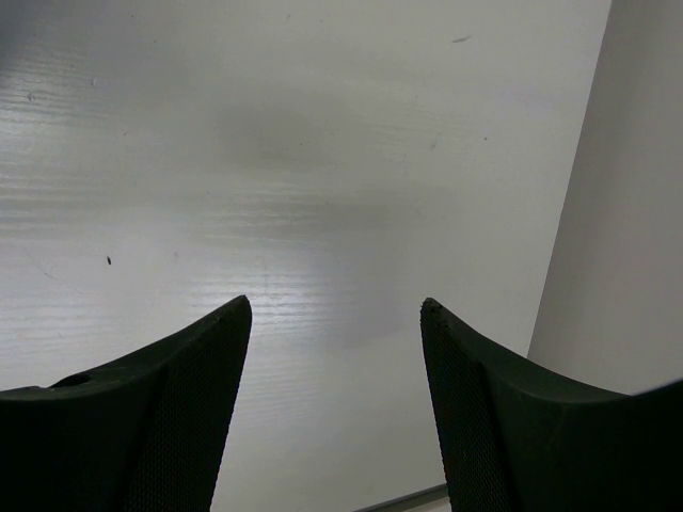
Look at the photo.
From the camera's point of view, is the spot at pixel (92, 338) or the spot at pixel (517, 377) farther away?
the spot at pixel (92, 338)
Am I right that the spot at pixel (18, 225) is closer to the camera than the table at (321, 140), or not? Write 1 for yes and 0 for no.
1
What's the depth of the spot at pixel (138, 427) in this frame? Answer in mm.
73 mm
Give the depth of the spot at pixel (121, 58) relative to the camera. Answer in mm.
167 mm
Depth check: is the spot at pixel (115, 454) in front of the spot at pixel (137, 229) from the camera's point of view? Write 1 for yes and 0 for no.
1
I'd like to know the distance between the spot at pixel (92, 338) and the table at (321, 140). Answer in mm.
144 mm
